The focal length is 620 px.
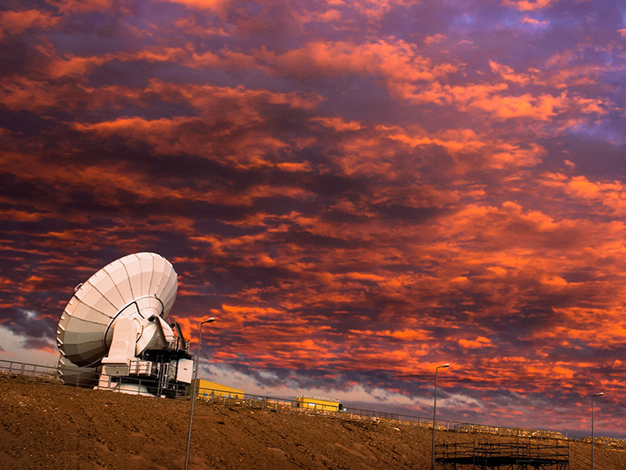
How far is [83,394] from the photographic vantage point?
4366cm

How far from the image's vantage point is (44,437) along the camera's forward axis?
115ft

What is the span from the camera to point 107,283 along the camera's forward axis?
4897 centimetres

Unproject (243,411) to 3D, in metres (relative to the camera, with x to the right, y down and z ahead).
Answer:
(-6.00, 15.29, 53.88)

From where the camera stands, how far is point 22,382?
43531mm

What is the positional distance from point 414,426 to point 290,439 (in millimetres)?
24724

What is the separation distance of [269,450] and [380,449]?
14.0 metres

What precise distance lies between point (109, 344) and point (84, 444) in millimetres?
15665

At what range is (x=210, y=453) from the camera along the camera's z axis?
1630 inches

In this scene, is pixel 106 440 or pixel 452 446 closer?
pixel 106 440

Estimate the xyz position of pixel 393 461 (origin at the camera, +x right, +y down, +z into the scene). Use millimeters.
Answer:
(6870, 19404, 53250)

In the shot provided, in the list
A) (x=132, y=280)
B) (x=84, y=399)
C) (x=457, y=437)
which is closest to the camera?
(x=84, y=399)

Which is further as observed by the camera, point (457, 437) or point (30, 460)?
point (457, 437)

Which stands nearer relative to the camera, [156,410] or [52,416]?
[52,416]

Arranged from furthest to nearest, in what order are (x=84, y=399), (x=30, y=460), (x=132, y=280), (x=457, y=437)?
(x=457, y=437) → (x=132, y=280) → (x=84, y=399) → (x=30, y=460)

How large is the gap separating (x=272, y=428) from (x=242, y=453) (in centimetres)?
772

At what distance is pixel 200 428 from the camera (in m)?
45.4

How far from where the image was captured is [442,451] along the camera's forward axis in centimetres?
6131

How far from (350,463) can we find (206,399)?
16776 mm

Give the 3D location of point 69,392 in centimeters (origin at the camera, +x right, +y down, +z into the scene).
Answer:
(-1707, 1099, 4353)

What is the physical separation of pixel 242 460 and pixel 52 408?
12735 millimetres

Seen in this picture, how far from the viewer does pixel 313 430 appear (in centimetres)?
5412

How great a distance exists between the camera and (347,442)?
5412cm
